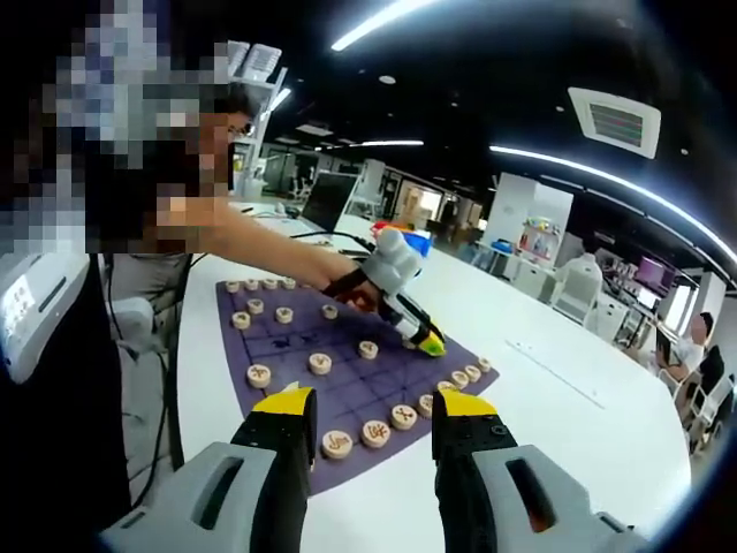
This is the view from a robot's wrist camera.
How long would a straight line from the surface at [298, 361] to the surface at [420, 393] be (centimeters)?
15.9 cm.
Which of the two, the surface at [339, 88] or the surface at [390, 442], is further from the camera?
The surface at [339, 88].
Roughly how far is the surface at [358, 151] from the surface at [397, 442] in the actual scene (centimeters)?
602.2 cm.
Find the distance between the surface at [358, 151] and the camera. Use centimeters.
527.2 cm.
